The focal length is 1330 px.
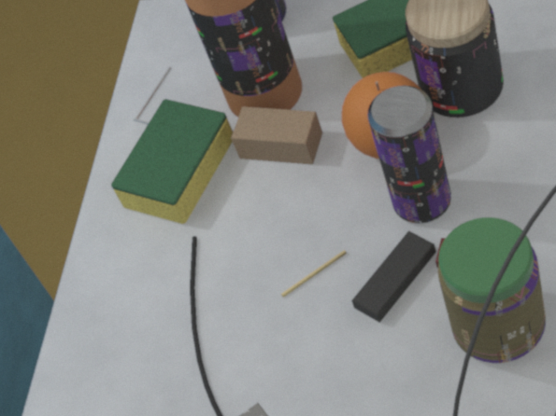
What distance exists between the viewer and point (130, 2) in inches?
96.18

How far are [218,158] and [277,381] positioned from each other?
24.5cm

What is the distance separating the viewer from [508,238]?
1.010 metres

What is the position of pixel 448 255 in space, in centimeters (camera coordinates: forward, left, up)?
(101.4, -13.0, -3.6)

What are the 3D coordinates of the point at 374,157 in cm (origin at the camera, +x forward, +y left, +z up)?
(119.3, -8.6, 4.6)

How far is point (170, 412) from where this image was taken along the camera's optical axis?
1.117 metres

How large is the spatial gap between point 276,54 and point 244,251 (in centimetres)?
18.4

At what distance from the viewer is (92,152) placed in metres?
2.251

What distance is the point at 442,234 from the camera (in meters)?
1.156

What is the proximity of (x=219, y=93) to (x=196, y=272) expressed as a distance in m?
0.209

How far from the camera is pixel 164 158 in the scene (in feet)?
4.040

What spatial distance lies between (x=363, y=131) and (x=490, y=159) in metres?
0.119

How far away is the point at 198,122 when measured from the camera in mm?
1247

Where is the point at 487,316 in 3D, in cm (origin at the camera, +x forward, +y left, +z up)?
(100.7, -15.9, -8.3)

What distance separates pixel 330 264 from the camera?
3.815 ft

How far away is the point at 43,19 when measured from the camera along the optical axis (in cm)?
247.1

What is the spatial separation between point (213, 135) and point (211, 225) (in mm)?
84
